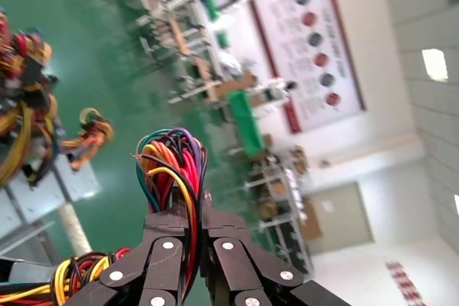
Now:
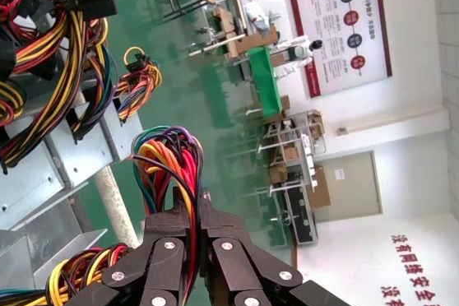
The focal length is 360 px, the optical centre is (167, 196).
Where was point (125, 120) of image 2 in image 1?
[78, 169]
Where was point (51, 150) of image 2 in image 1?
[11, 196]
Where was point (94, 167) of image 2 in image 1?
[47, 208]
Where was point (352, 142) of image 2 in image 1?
[336, 174]
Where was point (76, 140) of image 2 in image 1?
[32, 187]
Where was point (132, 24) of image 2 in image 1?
[114, 77]
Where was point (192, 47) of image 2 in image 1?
[172, 94]
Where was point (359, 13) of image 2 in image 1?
[328, 55]
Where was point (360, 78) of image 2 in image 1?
[337, 114]
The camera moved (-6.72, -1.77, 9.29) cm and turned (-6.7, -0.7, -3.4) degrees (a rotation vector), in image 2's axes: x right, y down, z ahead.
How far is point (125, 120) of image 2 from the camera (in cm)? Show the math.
Match in image 1: (78, 169)
Lens distortion: small
Corrected for the turn = (78, 169) rotated by (6.7, 0.7, 3.4) degrees = (84, 121)
Shift in x = 84 − 125 = -41 px
Pixels from centre = 84 − 167 = -83 px
Depth = (focal length × move right − pixels from centre × move ahead) / shift = (360 × (-6.72) − (-83) × 9.29) / (-41) = (-2419.2 − (-771.07)) / (-41) = -1648.13 / (-41) = 40.2 cm
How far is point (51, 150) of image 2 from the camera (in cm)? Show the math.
Match in image 1: (11, 196)
Lens distortion: small
Corrected for the turn = (11, 196) rotated by (6.7, 0.7, 3.4) degrees = (16, 145)
Shift in x = 16 − 51 = -35 px
Pixels from centre = 16 − 167 = -151 px
Depth = (focal length × move right − pixels from centre × move ahead) / shift = (360 × (-6.72) − (-151) × 9.29) / (-35) = (-2419.2 − (-1402.79)) / (-35) = -1016.41 / (-35) = 29.0 cm
